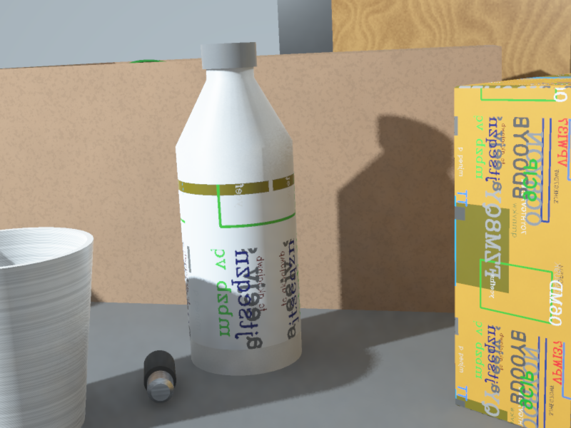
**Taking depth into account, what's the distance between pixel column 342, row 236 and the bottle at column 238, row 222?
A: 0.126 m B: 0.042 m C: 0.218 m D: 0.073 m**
A

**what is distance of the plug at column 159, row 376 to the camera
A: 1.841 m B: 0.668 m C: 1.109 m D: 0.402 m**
D

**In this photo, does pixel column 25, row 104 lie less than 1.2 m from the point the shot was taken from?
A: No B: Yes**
B

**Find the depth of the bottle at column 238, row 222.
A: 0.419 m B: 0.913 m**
A

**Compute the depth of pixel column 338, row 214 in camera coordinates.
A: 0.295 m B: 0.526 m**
B

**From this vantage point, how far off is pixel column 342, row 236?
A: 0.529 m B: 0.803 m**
A

